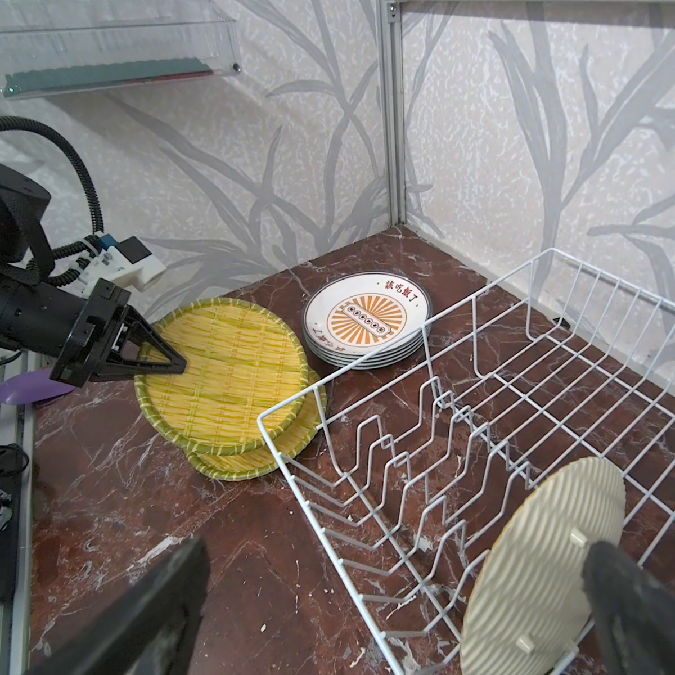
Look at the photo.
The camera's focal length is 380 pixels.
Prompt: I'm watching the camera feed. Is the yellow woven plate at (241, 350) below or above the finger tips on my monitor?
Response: The yellow woven plate at (241, 350) appears above the finger tips in the picture.

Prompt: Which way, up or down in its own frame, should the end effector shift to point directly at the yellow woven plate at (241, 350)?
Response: Go down.

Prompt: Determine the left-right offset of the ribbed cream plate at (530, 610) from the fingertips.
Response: Approximately 8.5 centimeters right.

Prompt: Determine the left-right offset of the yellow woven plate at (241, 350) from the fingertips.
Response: Approximately 18.7 centimeters left.

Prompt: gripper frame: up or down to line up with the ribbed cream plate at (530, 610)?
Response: It's down in the gripper's frame.

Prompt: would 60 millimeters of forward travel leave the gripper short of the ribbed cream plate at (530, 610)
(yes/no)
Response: Yes.

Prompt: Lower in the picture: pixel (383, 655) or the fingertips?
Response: Pixel (383, 655) is lower in the picture.

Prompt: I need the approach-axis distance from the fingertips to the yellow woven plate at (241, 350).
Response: I'd say 34.4 centimeters.

